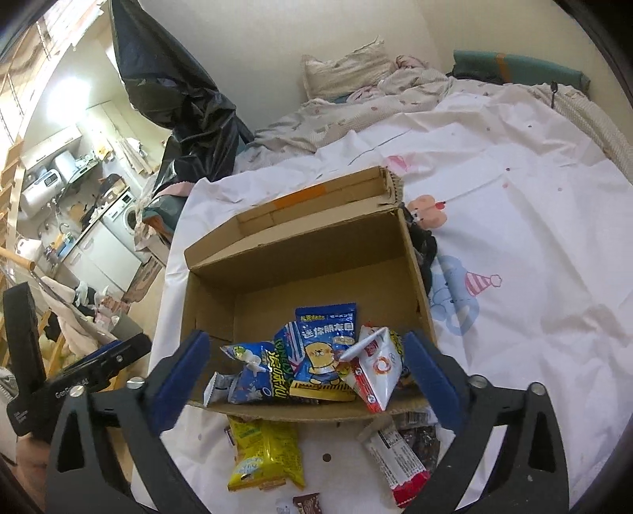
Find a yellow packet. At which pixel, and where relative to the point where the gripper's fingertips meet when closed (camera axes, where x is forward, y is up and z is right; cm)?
(265, 451), offset (6.0, -15.3, -4.3)

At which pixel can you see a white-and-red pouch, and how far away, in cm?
[376,367], 19.1 cm

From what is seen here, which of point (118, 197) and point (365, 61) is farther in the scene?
point (118, 197)

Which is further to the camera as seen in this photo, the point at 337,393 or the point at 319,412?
the point at 337,393

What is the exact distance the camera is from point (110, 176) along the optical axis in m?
2.142

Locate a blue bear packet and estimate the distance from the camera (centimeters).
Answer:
(324,347), 27.0 centimeters

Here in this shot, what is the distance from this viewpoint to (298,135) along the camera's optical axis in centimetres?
91.2

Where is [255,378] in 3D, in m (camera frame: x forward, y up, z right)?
(0.252, -0.132, -0.058)

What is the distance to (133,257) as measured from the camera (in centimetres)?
232.7

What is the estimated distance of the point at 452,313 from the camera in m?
0.257

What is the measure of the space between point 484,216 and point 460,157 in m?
0.190

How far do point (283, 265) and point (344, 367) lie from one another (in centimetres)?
15.1

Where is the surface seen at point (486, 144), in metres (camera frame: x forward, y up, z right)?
(0.422, 0.291, 0.439)

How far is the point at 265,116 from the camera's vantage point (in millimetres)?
1395

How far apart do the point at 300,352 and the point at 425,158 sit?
0.467 metres

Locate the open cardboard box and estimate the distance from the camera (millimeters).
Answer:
(316, 253), 292 millimeters

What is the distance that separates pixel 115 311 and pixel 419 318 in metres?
2.428

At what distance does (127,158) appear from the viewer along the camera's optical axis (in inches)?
89.63

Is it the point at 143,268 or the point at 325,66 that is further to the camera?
the point at 143,268

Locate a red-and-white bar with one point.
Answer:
(399, 466)

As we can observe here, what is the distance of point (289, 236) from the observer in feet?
0.864

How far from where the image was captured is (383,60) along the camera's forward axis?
105.7cm
